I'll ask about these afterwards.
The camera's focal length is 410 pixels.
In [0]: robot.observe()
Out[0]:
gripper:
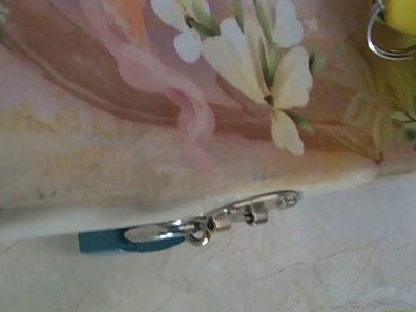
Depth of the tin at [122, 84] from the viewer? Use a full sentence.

The distance from the camera to the tin at [122, 84] comes out to 58mm.

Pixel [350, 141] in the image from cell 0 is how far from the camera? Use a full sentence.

Relative to the camera, pixel [350, 141] in the image from cell 0 sits at a depth of 89mm.

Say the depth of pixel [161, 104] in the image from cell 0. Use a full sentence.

In camera coordinates, pixel [161, 104] in the image from cell 0 has a depth of 61mm.

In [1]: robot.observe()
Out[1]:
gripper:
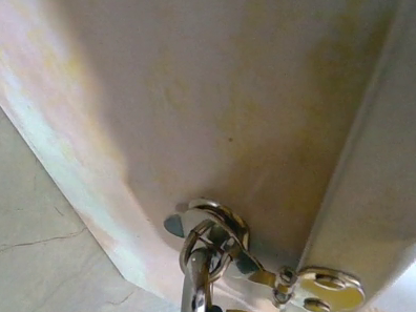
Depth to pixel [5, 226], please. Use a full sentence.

From the viewpoint of this photo, pixel [5, 226] is 103mm away.

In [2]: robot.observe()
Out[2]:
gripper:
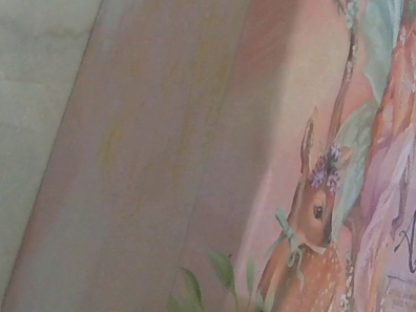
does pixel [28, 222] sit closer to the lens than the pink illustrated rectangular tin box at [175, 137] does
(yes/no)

No.

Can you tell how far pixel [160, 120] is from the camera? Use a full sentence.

The z-distance from the camera to pixel [160, 120] is 103mm.

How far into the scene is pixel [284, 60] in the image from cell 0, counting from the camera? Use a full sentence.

The distance between the lens and pixel [284, 60] in the image from cell 0 is 81mm.

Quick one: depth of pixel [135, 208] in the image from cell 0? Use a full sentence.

In camera coordinates, pixel [135, 208] in the image from cell 0 has a depth of 57mm.

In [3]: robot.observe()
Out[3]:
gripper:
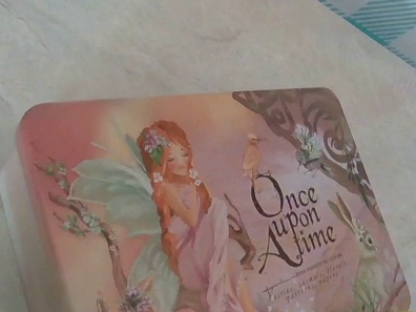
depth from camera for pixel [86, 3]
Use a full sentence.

Relative to the camera, pixel [86, 3] sits at a depth of 329mm.

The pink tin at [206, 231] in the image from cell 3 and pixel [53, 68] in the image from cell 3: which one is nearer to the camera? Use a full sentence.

Between the pink tin at [206, 231] in the image from cell 3 and pixel [53, 68] in the image from cell 3, the one more in the foreground is the pink tin at [206, 231] in the image from cell 3.

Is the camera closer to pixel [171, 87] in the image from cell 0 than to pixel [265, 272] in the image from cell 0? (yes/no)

Yes.

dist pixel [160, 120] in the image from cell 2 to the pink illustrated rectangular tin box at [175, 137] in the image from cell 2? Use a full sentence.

The Euclidean distance from pixel [160, 120] in the image from cell 2 to the pink illustrated rectangular tin box at [175, 137] in the image from cell 2 measures 8mm.

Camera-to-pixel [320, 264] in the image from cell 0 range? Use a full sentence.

From the look of it, pixel [320, 264] in the image from cell 0 is 205mm from the camera.

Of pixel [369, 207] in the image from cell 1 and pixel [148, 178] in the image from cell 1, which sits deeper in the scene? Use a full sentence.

Given pixel [369, 207] in the image from cell 1 and pixel [148, 178] in the image from cell 1, the farther one from the lens is pixel [148, 178] in the image from cell 1.

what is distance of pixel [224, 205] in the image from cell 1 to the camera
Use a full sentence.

From the look of it, pixel [224, 205] in the image from cell 1 is 80mm from the camera.

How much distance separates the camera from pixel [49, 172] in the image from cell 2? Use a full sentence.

The z-distance from the camera to pixel [49, 172] in the image from cell 2 is 133mm.

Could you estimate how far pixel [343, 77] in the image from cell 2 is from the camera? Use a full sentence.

The picture puts pixel [343, 77] in the image from cell 2 at a depth of 102mm.

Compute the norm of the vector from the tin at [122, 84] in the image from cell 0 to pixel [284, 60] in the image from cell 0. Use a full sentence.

The vector from the tin at [122, 84] in the image from cell 0 to pixel [284, 60] in the image from cell 0 has a length of 36mm.

